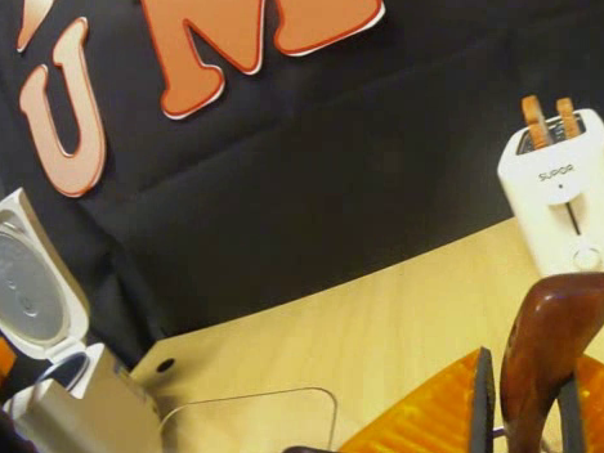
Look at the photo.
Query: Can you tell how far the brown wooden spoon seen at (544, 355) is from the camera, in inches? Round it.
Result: 4 in
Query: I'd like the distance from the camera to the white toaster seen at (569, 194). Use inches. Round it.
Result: 12 in
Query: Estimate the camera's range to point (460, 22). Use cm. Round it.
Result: 44 cm
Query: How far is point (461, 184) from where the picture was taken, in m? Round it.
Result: 0.55 m
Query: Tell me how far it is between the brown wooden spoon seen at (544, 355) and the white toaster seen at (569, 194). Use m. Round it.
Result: 0.29 m
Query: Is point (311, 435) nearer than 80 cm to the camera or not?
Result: yep
